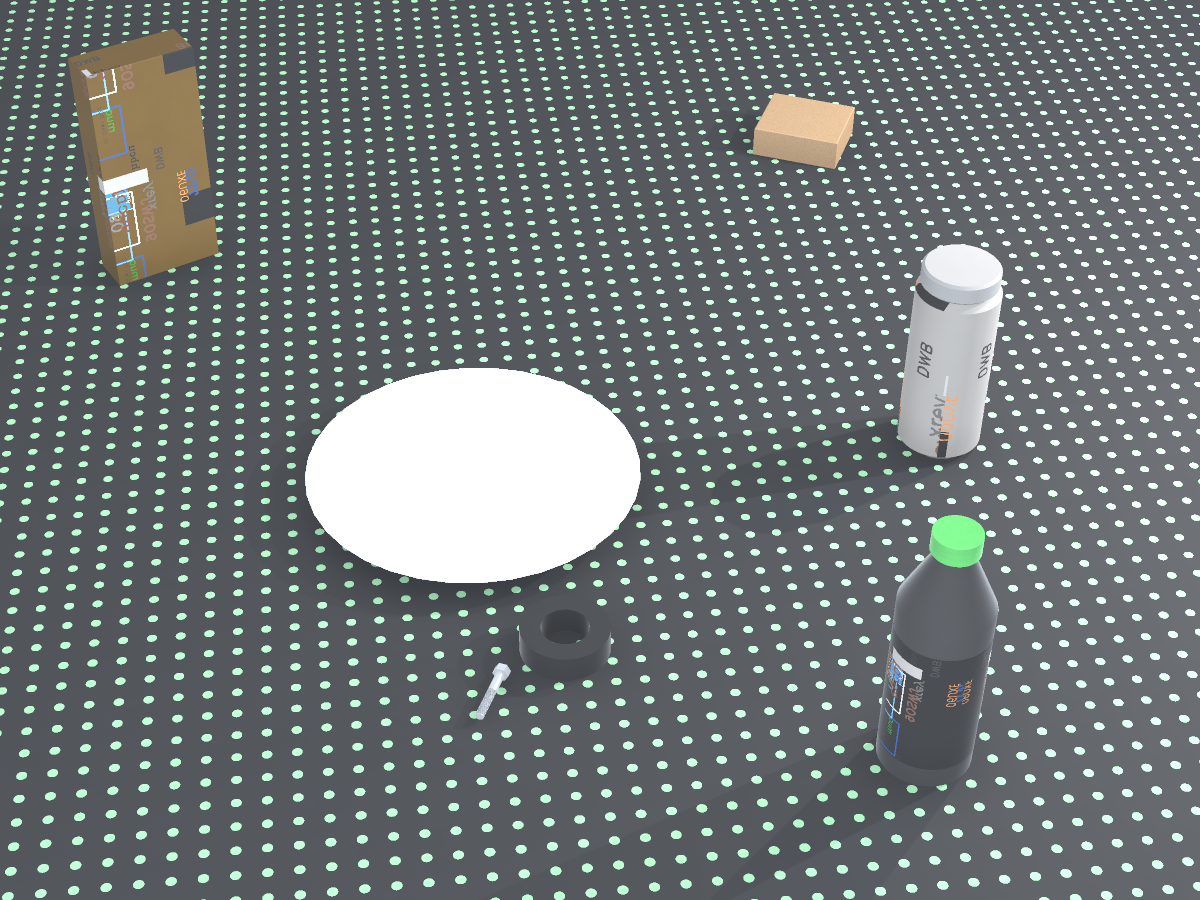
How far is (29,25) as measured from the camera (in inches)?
79.15

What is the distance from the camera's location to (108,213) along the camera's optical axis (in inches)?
64.21

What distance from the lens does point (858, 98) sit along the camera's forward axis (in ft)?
6.298

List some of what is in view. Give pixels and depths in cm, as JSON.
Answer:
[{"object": "bolt", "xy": [488, 698], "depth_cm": 131.8}, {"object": "box", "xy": [803, 130], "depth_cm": 182.2}]

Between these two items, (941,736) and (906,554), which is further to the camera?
(906,554)

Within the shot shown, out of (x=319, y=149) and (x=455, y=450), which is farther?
(x=319, y=149)

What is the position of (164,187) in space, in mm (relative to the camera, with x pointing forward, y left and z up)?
(1647, 344, 207)

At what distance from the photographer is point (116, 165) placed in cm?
161.1

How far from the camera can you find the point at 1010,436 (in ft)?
5.050

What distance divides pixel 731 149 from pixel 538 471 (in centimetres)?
47.8

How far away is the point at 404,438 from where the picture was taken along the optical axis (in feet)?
4.989

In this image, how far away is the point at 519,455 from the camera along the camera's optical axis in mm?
1510

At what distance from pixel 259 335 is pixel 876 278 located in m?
0.497

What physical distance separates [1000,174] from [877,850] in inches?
30.59

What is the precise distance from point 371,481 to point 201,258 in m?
0.329

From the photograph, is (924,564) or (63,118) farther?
(63,118)

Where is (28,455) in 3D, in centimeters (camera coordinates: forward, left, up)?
(151.0, 41.3, -0.4)

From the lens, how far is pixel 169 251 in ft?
5.523
